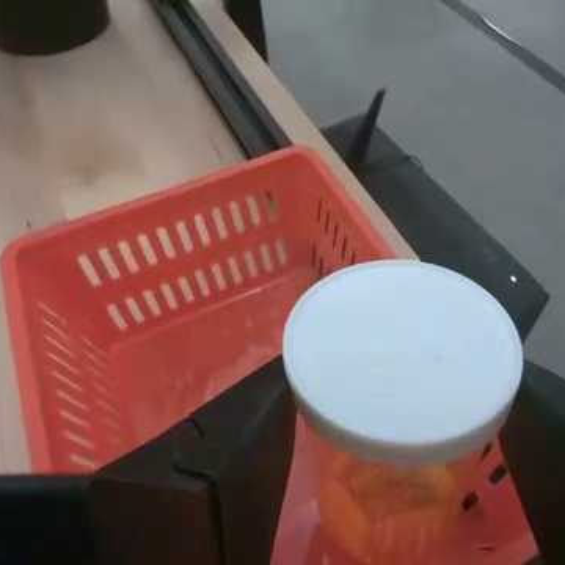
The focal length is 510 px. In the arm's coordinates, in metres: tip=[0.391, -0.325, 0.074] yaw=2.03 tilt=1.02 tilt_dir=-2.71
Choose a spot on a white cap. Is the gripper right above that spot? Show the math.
White cap: pixel (402, 350)
Spot straight below the gripper: (395, 372)
Offset right in the picture ~ -0.001 m
Offset up in the picture ~ -0.006 m, ignoring height (the point only appears above the landing spot because of the viewpoint)
Picture right, in the arm's axes = (cos(yaw), sin(yaw)) = (cos(2.03), sin(2.03)) = (-0.443, 0.896)
Picture up, in the arm's axes = (-sin(yaw), cos(yaw)) = (-0.896, -0.443)
Move = offset right * picture right + offset up * picture up = -0.001 * (-0.443, 0.896) + (-0.006) * (-0.896, -0.443) = (0.006, 0.002) m
Goal = tip + move = (0.391, -0.325) + (0.006, 0.002) = (0.397, -0.323) m
Length of the move = sqrt(0.006**2 + 0.002**2) = 0.006 m
Lined up (within 0.02 m)? 0.006 < 0.02, so yes
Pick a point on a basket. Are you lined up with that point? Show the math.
Basket: pixel (154, 287)
Spot straight below the gripper: (395, 372)
Offset right in the picture ~ -0.082 m
Offset up in the picture ~ 0.067 m
Picture right, in the arm's axes = (cos(yaw), sin(yaw)) = (cos(2.03), sin(2.03)) = (-0.443, 0.896)
Picture up, in the arm's axes = (-sin(yaw), cos(yaw)) = (-0.896, -0.443)
Move = offset right * picture right + offset up * picture up = -0.082 * (-0.443, 0.896) + 0.067 * (-0.896, -0.443) = (-0.024, -0.103) m
Goal = tip + move = (0.391, -0.325) + (-0.024, -0.103) = (0.367, -0.428) m
Length of the move = sqrt((-0.024)**2 + (-0.103)**2) = 0.106 m
Lined up (within 0.02 m)? 0.106 >= 0.02, so no
